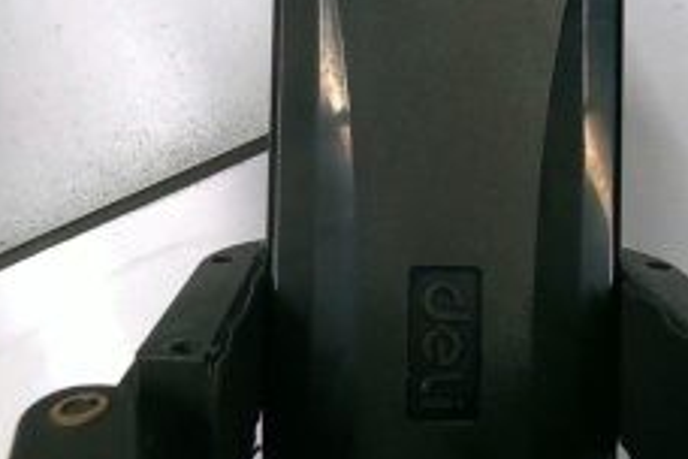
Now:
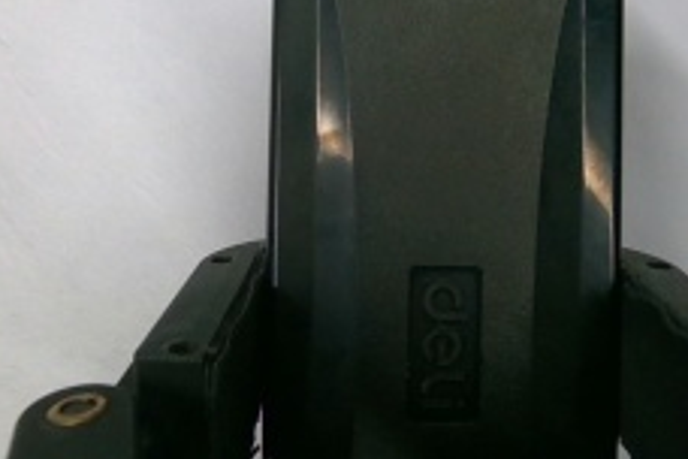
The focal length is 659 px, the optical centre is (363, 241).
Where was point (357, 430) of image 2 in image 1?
moved
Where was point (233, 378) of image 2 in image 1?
on the gripper
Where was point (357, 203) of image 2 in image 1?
moved
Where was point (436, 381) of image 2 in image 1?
moved
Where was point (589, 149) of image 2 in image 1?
moved
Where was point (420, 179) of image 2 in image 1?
moved
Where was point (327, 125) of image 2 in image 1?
moved
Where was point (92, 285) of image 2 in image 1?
out of view
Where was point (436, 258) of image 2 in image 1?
moved
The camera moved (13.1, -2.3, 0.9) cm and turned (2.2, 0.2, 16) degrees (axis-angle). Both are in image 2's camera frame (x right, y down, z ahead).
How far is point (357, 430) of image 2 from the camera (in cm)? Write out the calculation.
Match in image 1: it moved, so can't triangulate
Estimated depth ≈ 7.8 cm
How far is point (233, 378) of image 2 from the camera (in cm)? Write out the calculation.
Match in image 1: it moves with the camera, so can't triangulate
Estimated depth ≈ 6.9 cm
